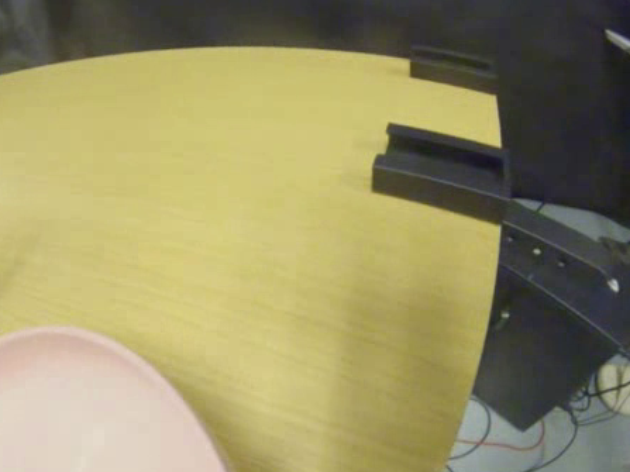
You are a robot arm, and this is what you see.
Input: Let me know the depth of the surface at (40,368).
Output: Around 15.4 cm
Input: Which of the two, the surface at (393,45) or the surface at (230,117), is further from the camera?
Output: The surface at (393,45)
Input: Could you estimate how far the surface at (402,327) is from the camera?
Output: Around 20.2 cm
